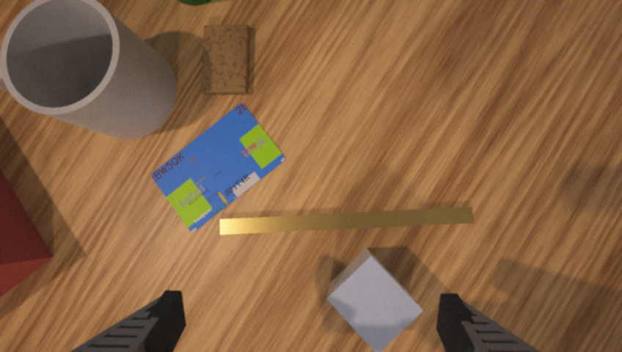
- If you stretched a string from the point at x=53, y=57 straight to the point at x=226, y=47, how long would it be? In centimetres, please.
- approx. 11.2 cm
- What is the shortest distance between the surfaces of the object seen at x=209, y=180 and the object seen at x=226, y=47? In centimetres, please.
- approx. 0.7 cm
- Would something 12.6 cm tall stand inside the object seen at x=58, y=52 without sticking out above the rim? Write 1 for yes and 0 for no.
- 0
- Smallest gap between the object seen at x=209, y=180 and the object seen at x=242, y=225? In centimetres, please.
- approx. 0.5 cm
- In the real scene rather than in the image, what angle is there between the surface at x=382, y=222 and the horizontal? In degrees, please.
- approx. 0°
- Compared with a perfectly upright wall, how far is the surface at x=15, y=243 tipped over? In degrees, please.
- approx. 0°
